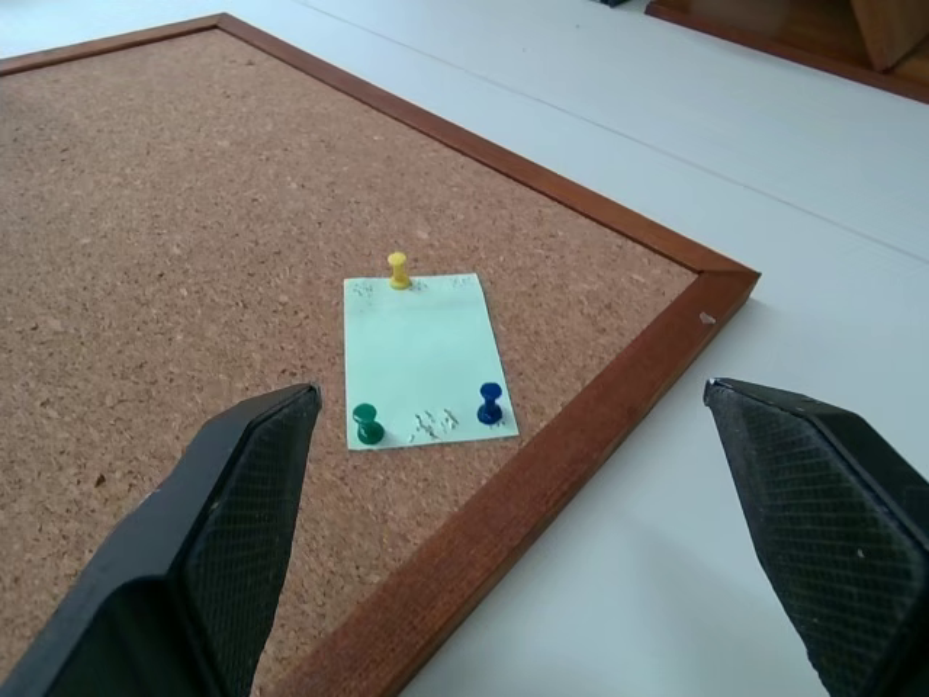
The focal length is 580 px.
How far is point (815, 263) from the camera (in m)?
0.257
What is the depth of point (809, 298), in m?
0.238
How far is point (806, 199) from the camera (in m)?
0.295
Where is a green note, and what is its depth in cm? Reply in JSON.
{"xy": [420, 362], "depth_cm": 18.8}
